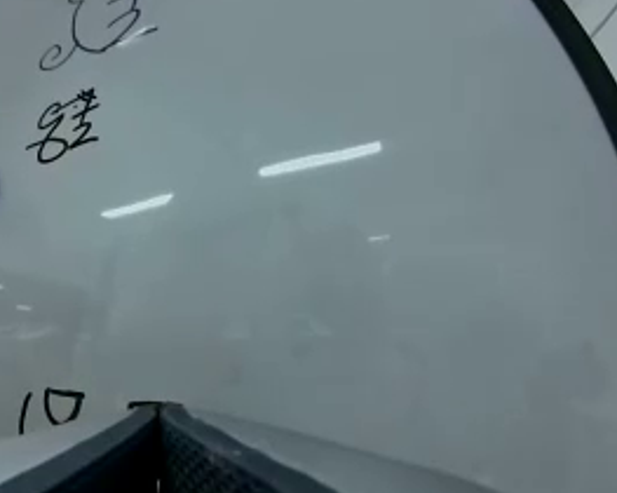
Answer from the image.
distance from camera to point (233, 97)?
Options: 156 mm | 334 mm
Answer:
156 mm
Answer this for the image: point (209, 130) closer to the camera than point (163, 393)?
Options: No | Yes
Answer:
No
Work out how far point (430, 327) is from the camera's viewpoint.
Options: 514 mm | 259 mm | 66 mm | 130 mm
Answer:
130 mm
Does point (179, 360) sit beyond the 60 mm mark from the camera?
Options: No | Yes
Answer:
Yes
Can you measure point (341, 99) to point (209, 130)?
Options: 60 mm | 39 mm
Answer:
60 mm
